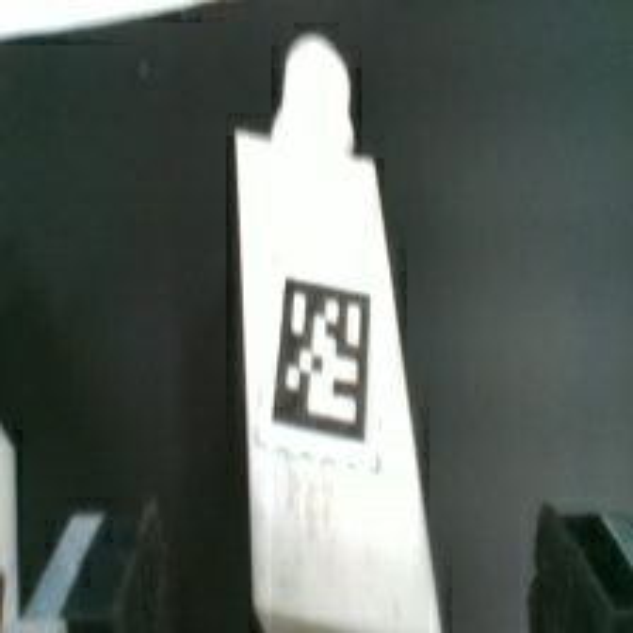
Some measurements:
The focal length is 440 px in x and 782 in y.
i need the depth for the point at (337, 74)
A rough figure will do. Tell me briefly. I'd say 13 cm.
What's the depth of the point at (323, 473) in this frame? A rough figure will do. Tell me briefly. I'd say 9 cm.
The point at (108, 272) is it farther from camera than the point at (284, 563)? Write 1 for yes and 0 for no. 1
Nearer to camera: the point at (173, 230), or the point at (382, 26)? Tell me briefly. The point at (173, 230).
